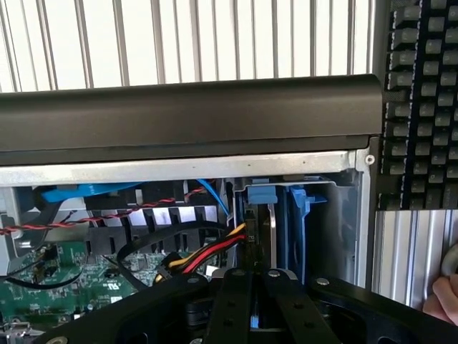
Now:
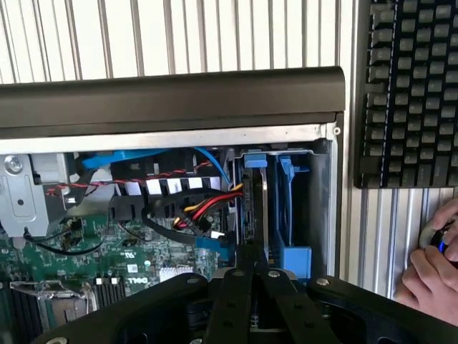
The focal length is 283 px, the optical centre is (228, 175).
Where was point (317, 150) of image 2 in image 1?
[341, 182]
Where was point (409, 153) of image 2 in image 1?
[434, 171]
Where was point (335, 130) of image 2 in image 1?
[368, 158]
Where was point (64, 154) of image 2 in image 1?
[14, 189]
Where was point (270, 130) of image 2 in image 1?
[283, 158]
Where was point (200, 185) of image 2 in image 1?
[193, 217]
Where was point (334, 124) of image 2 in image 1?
[366, 151]
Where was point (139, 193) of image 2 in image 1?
[119, 225]
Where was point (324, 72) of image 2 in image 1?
[355, 82]
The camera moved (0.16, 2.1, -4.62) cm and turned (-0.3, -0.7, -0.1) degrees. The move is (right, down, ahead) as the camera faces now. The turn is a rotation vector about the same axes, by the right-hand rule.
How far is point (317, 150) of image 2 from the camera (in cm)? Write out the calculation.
In image 1: (341, 182)
Lens distortion: small
With the camera's turn undone = (341, 182) rotated by (0.3, 0.7, 0.1) degrees = (345, 181)
Shift in y = 181 − 150 = 31 px
Pixels from centre = 181 − 175 = 6 px
Depth = (focal length × move down − pixels from centre × move ahead) / shift = (283 × 2.1 − 6 × (-4.62)) / 31 = (594.3 − (-27.72)) / 31 = 622.02 / 31 = 20.1 cm
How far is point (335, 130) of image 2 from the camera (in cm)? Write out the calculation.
In image 1: (368, 158)
Lens distortion: small
With the camera's turn undone = (368, 158) rotated by (0.3, 0.7, 0.1) degrees = (372, 157)
Shift in x = 372 − 335 = 37 px
Pixels from centre = 372 − 228 = 144 px
Depth = (focal length × move right − pixels from centre × move ahead) / shift = (283 × 0.16 − 144 × (-4.62)) / 37 = (45.28 − (-665.28)) / 37 = 710.56 / 37 = 19.2 cm
